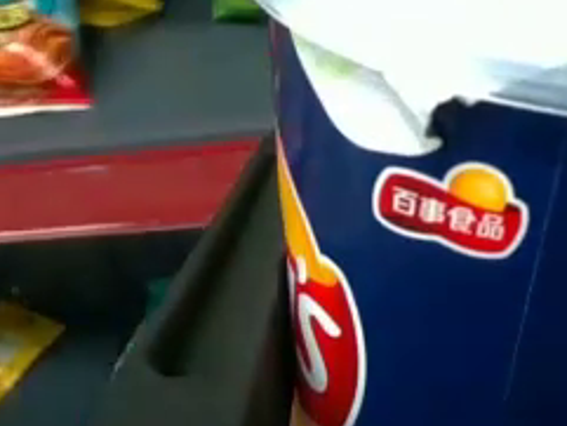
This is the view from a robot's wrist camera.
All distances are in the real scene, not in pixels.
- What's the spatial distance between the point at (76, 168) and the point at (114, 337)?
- 20.4 in
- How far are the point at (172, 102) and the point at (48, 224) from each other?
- 3.5 in
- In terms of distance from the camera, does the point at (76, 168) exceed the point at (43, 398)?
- No
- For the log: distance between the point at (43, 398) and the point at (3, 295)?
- 7.1 in
